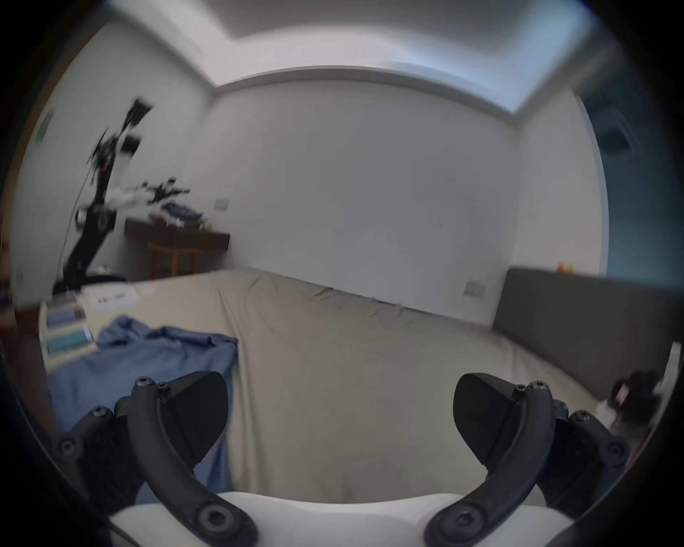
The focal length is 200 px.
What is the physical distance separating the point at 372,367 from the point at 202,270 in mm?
1807

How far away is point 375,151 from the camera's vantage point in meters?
1.33

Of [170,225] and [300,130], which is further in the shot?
[300,130]

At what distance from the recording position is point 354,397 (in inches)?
15.79

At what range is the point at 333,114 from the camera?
133.9cm

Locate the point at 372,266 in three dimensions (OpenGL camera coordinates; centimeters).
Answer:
(21.1, 5.7, -141.5)

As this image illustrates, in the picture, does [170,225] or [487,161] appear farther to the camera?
[487,161]

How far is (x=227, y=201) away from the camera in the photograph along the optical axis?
153.5 centimetres

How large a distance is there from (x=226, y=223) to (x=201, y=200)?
44.9 centimetres

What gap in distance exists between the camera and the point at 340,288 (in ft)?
4.80

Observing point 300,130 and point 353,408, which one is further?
point 300,130

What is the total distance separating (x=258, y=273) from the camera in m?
1.40

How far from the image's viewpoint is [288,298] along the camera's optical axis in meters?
1.02

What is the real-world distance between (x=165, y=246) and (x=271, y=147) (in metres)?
1.14

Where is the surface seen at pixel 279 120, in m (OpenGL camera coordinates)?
(-0.553, 1.363, -1.402)

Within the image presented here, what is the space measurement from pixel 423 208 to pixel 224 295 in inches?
52.93

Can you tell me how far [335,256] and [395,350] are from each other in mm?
896

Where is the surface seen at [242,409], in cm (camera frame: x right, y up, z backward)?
(-18.2, -24.5, -28.7)

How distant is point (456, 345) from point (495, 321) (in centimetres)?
77.4

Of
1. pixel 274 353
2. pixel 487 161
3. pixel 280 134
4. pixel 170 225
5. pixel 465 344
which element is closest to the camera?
pixel 274 353

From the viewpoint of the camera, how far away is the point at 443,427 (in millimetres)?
318

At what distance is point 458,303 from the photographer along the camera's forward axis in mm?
1347

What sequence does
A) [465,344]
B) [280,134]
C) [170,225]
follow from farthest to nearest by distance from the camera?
1. [280,134]
2. [170,225]
3. [465,344]
